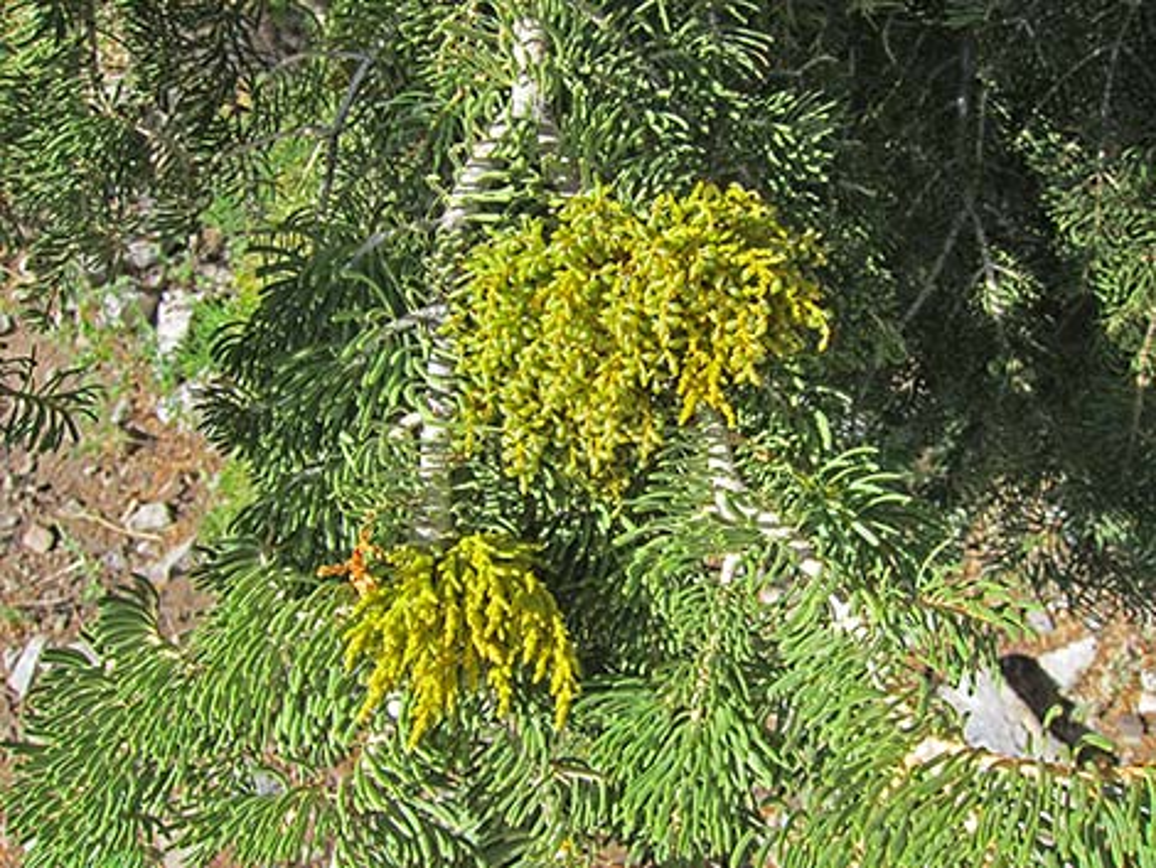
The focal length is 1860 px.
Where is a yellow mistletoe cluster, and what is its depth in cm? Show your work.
Position in the image: (625, 323)
Endpoints: (463, 392), (817, 249)
Apparent size = √((817 - 463)² + (392 - 249)²) = 382 px
Actual size ≈ 14.1 cm
Depth = focal length · actual size / apparent size = 1860 · 14.1 / 382 = 68.7 cm
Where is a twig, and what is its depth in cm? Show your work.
Position in the image: (340, 129)
Endpoints: (318, 210), (362, 57)
Apparent size = √((362 - 318)² + (210 - 57)²) = 159 px
Actual size ≈ 7.0 cm
Depth = focal length · actual size / apparent size = 1860 · 7.0 / 159 = 81.9 cm
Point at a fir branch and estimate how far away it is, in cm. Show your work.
Position in the image: (448, 271)
Endpoints: (419, 537), (522, 20)
Apparent size = √((522 - 419)² + (537 - 20)²) = 527 px
Actual size ≈ 20.7 cm
Depth = focal length · actual size / apparent size = 1860 · 20.7 / 527 = 73.1 cm
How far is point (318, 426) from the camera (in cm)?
76.6
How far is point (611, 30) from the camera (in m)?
0.744
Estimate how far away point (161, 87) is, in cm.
87.0
